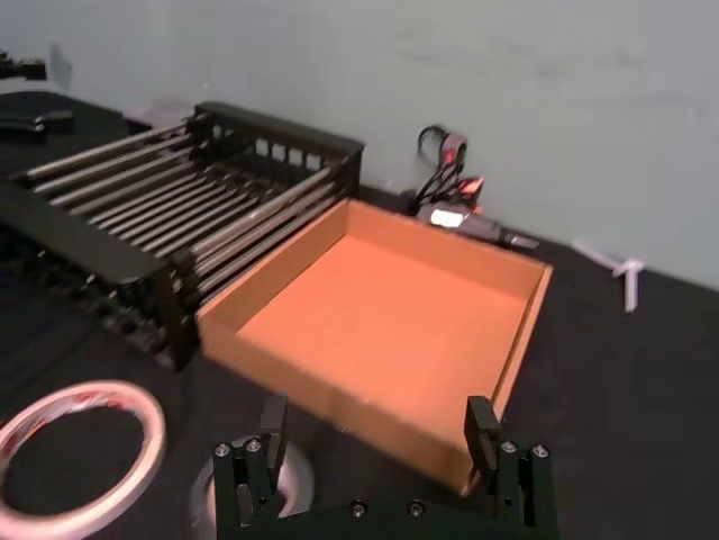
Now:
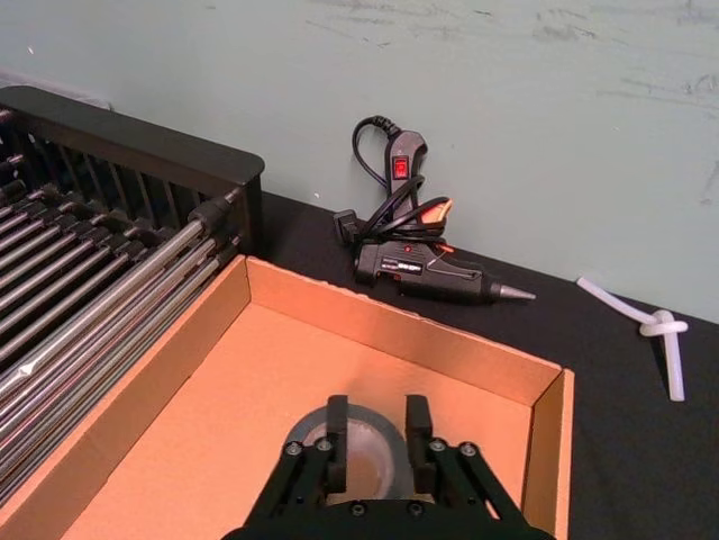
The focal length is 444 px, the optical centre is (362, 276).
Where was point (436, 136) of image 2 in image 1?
[475, 139]
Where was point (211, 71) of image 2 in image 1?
[328, 96]
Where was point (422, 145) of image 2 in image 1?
[464, 143]
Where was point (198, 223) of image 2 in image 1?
[325, 170]
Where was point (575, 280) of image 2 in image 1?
[571, 242]
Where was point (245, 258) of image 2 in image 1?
[349, 199]
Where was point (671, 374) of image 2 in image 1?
[627, 293]
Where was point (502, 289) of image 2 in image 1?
[514, 238]
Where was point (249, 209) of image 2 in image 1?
[353, 172]
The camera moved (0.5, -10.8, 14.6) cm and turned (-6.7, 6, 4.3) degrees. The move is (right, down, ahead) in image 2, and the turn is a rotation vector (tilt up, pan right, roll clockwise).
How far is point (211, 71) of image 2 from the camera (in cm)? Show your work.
Same point in image 1: (328, 96)
Lens distortion: small
Without the rotation = (328, 96) rotated by (6.7, -6, -4.3) degrees = (261, 34)
Disparity in x = 261 - 211 = 50 px
Pixels from centre = 261 - 362 = -101 px
Depth = (focal length · move right - pixels from centre · move ahead) / disparity = (444 · 0.5 - (-101) · 14.6) / 50 = (222 - (-1474.6)) / 50 = 1696.6 / 50 = 33.9 cm
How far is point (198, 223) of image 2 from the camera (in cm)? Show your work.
Same point in image 1: (325, 170)
Lens distortion: small
Without the rotation = (325, 170) rotated by (6.7, -6, -4.3) degrees = (265, 116)
Disparity in y = 116 - 223 = -107 px
Pixels from centre = 116 - 276 = -160 px
Depth = (focal length · move down - pixels from centre · move ahead) / disparity = (444 · (-10.8) - (-160) · 14.6) / (-107) = (-4795.2 - (-2336)) / (-107) = -2459.2 / (-107) = 23.0 cm
